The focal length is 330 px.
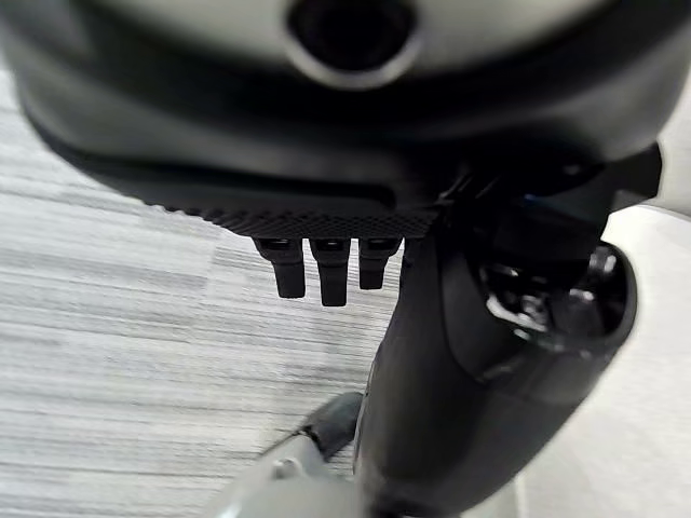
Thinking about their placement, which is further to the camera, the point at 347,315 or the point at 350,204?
the point at 347,315

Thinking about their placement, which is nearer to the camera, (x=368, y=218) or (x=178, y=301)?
(x=368, y=218)

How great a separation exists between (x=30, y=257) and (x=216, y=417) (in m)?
0.38

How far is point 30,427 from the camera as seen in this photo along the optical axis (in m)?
0.44

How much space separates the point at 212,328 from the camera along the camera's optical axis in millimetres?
517

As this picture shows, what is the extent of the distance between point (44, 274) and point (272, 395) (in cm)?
39.0

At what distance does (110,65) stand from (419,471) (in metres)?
0.10

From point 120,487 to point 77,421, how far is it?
0.11 meters

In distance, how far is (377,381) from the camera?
92 millimetres

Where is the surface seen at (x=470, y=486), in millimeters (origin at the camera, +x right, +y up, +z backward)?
(25, -50, -76)

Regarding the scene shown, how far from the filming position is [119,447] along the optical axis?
45.1 centimetres

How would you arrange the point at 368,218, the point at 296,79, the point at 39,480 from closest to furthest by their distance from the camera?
the point at 296,79
the point at 368,218
the point at 39,480

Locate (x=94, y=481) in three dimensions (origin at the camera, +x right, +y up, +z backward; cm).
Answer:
(-35.7, -28.1, -43.4)

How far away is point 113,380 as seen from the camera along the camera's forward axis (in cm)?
47.4

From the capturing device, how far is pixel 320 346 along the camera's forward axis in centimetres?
54.0

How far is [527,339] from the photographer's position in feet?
0.18

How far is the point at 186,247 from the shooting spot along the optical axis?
54.5 cm

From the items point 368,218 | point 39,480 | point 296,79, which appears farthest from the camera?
point 39,480

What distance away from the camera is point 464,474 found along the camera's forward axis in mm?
74

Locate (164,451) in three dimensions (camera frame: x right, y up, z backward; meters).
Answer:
(-0.276, -0.253, -0.460)

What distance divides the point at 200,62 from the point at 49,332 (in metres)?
0.62

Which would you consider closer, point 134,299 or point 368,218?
point 368,218

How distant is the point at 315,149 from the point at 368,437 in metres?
0.08
